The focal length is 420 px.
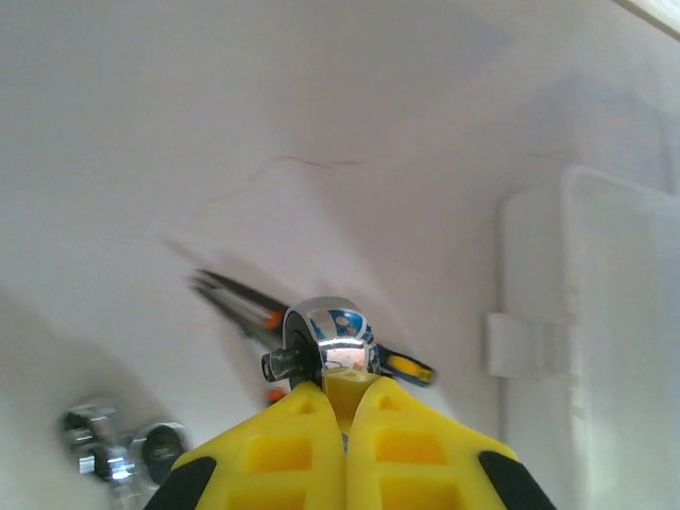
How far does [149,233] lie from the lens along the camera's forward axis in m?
0.236

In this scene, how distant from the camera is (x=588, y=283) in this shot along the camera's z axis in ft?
1.302

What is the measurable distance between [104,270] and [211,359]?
0.250 ft

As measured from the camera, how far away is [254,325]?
0.822 ft

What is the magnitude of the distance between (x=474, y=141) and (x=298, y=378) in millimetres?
313

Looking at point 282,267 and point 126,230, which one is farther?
point 282,267

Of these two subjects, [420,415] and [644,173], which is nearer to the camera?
[420,415]

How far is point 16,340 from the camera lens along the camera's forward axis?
203mm

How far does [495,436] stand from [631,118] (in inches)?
15.64

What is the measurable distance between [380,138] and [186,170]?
0.473 ft

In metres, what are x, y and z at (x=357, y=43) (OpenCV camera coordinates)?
(0.013, -0.162, 0.319)

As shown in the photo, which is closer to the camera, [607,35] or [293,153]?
[293,153]

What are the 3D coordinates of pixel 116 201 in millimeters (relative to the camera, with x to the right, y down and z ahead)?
(-125, -29, 231)

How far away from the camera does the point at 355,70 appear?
31.5 centimetres

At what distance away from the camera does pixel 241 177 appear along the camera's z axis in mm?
264

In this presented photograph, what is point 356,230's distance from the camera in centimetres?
29.5

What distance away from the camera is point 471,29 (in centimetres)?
37.8

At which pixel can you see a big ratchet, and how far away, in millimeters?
[330,339], 95 millimeters
